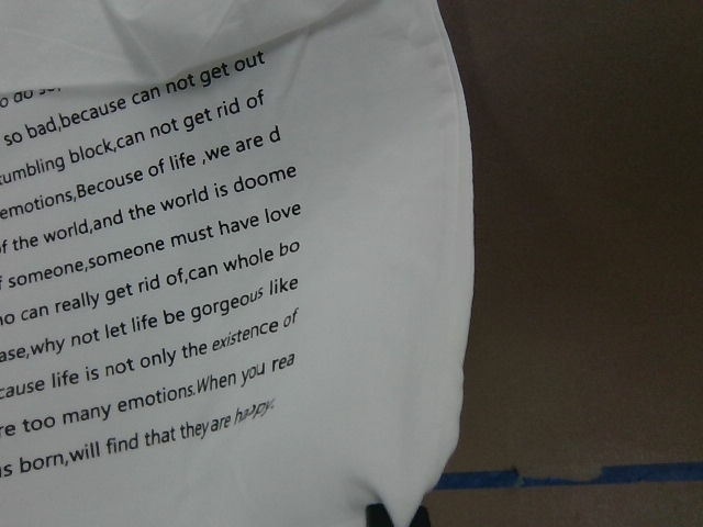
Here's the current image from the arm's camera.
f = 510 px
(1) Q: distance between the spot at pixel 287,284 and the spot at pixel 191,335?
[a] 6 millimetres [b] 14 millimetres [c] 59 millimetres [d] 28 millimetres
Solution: c
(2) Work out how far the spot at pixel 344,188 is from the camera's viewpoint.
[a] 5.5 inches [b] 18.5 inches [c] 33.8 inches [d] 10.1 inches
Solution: d
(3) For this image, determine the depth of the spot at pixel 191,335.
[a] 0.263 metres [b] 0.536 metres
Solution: a
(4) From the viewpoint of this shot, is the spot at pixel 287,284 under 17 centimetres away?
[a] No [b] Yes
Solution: a
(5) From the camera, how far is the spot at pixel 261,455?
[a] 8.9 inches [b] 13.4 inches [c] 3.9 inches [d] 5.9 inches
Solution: a
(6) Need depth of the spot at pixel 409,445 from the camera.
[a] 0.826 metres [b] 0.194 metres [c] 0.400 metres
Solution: b
